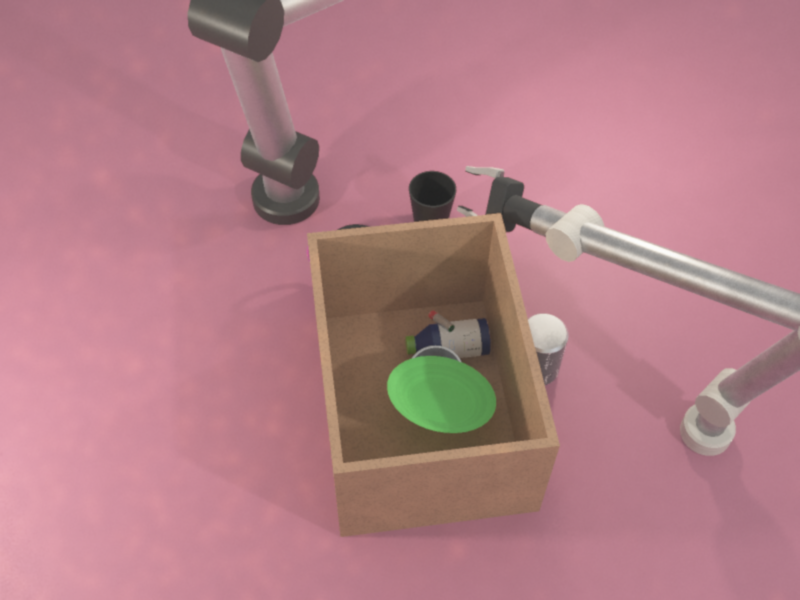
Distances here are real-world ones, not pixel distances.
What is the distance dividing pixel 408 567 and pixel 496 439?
247mm

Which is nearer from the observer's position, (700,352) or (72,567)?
(72,567)

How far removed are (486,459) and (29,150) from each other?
1.122m

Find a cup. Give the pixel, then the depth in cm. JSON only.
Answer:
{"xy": [431, 194], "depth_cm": 179.3}

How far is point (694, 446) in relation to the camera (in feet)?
5.079

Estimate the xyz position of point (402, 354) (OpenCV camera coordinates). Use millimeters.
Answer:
(4, 90, 1654)

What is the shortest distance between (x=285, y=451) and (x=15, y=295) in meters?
0.563

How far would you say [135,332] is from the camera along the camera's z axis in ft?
5.502

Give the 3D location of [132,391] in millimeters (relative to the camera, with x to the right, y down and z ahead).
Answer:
(-431, 147, 1613)

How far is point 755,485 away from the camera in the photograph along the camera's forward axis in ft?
5.020

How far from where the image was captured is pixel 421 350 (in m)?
1.594

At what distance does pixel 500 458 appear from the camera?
1.329 m

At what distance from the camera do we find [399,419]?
1585mm

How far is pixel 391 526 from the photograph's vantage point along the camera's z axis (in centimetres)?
147.1

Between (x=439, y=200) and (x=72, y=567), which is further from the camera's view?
(x=439, y=200)

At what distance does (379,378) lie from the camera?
1628 mm

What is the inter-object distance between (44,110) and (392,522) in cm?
110.4

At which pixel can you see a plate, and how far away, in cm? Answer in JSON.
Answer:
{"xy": [441, 394], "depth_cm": 153.6}

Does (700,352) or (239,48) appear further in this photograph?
(700,352)
